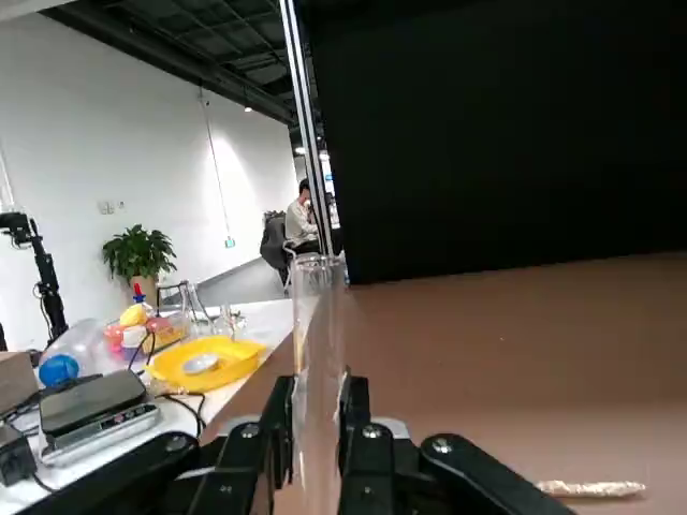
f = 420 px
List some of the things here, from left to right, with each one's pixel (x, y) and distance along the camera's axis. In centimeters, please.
cardboard box: [17, 377], 74.2 cm
black digital scale: [81, 421], 57.3 cm
clear plastic container: [173, 328], 94.2 cm
yellow plastic tray: [238, 359], 73.5 cm
crumpled foil stick: [555, 488], 35.1 cm

